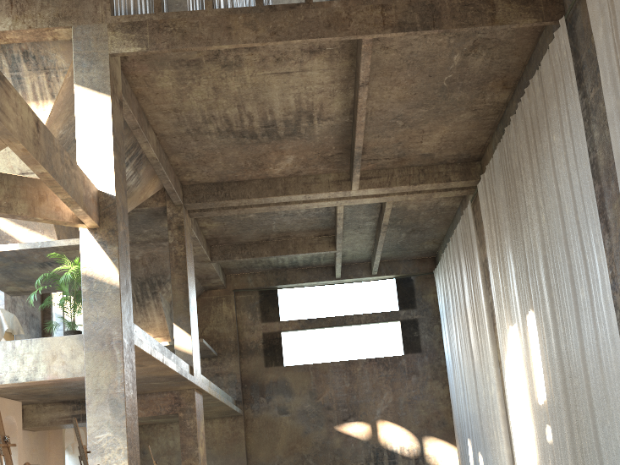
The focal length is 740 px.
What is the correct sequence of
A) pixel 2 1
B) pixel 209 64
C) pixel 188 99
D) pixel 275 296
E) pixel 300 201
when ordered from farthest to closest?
1. pixel 275 296
2. pixel 300 201
3. pixel 188 99
4. pixel 209 64
5. pixel 2 1

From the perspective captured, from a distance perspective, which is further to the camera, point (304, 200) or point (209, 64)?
point (304, 200)

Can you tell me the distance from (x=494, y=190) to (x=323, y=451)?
1339cm

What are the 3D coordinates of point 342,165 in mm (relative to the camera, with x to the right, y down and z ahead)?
(867, -1753, 20155)

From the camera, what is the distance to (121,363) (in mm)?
11796

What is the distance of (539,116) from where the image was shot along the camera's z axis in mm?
14738

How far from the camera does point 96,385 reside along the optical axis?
38.4 feet

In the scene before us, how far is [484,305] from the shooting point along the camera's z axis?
2052 cm

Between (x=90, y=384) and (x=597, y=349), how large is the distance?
8319 mm

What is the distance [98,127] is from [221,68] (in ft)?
10.5

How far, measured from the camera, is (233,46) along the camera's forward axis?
13.6m

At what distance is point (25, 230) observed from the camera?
1512cm

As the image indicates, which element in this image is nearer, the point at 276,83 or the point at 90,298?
the point at 90,298

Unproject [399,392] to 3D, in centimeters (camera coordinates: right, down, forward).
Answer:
(344, 614, 2796)

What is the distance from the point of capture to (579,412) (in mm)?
13184

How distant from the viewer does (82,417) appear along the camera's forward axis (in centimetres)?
1871

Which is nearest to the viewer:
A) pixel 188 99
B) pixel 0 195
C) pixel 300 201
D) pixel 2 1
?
pixel 0 195

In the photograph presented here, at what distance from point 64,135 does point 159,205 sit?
5.43 meters

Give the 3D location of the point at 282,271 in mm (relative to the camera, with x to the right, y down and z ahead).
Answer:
(-1085, 1552, 29267)

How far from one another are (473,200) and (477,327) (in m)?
3.72

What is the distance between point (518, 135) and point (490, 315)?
19.5 feet

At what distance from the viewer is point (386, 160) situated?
65.8 ft

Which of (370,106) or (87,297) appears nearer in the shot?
(87,297)
